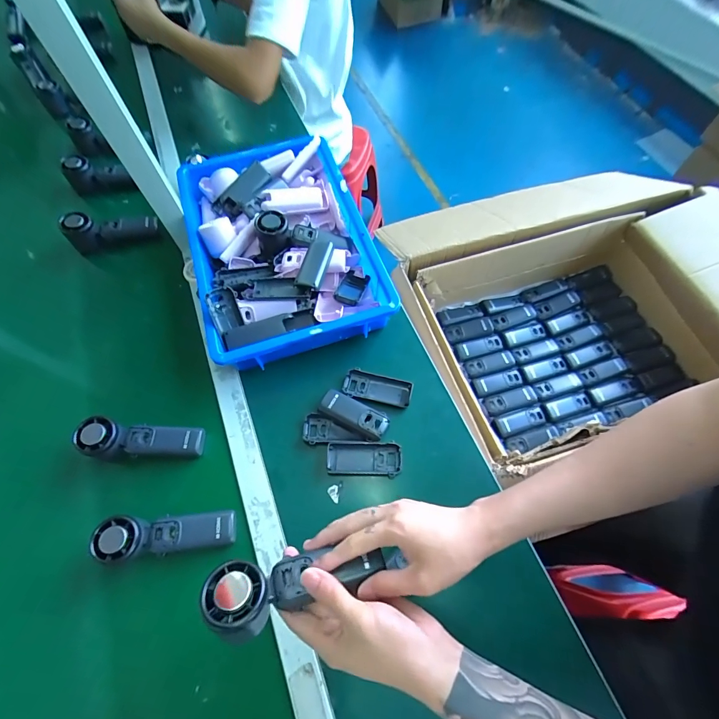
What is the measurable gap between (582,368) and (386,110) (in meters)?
2.132

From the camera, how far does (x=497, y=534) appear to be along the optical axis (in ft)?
1.100

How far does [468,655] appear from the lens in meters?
0.311

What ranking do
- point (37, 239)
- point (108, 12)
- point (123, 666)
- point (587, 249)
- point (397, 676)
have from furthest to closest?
1. point (108, 12)
2. point (587, 249)
3. point (37, 239)
4. point (123, 666)
5. point (397, 676)

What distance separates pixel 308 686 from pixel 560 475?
14.90 inches

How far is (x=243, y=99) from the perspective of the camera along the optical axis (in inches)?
33.94

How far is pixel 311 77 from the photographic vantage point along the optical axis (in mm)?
947

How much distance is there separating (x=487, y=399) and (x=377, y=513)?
0.469 meters

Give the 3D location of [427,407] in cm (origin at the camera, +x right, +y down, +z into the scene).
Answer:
(10.5, 7.4, 57.5)

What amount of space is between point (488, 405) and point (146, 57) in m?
1.249

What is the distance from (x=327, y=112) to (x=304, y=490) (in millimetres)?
974

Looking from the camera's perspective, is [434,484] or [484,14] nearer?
[434,484]

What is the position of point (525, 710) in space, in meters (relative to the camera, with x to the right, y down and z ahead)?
(0.125, 0.264, 0.278)

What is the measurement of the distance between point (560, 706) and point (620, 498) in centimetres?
17.0

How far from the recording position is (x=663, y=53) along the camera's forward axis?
1.592 meters

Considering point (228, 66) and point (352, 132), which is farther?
point (352, 132)

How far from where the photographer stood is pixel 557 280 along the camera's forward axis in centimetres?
86.2

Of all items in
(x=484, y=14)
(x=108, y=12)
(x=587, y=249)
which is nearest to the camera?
(x=587, y=249)

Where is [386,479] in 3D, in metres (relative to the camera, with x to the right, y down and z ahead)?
(0.038, 0.169, 0.523)

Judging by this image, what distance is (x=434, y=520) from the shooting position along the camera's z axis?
0.346 metres

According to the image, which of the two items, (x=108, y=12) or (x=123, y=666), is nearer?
(x=123, y=666)

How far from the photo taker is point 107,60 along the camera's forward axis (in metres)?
0.988

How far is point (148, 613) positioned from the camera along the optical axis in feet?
1.678
